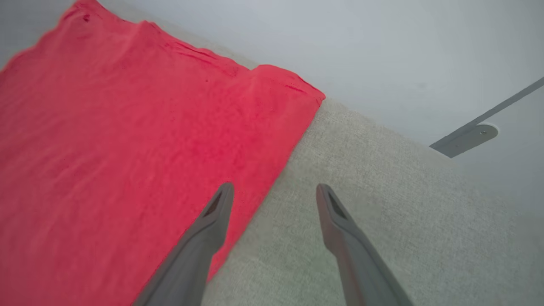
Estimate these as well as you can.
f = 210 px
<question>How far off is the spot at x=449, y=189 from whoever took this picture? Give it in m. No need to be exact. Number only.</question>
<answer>0.22</answer>
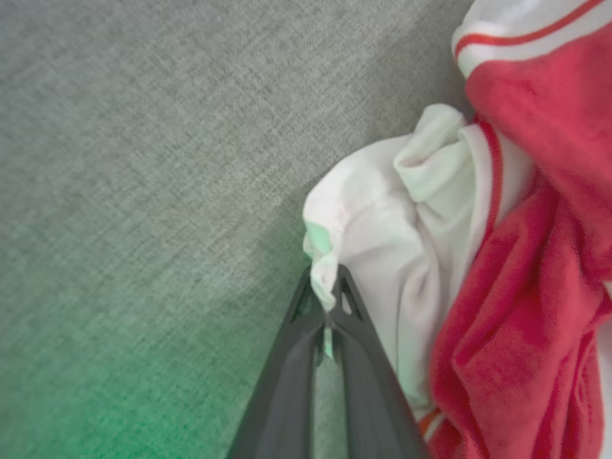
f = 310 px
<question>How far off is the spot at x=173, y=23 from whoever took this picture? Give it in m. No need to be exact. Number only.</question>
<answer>0.09</answer>
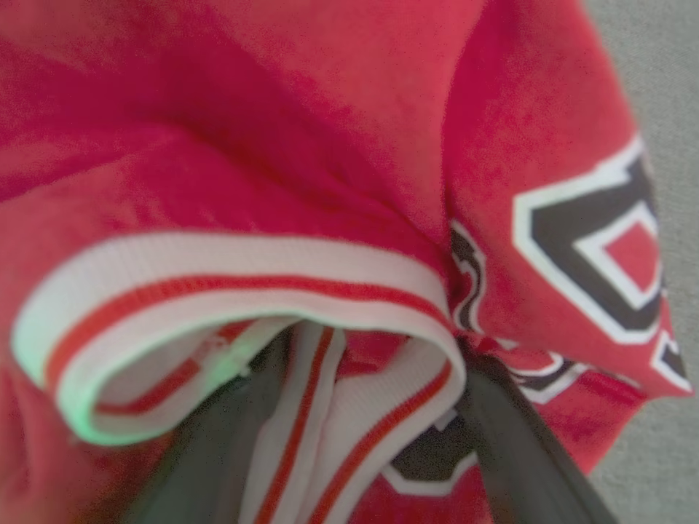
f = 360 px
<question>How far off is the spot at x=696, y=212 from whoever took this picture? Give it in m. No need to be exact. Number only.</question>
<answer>0.13</answer>
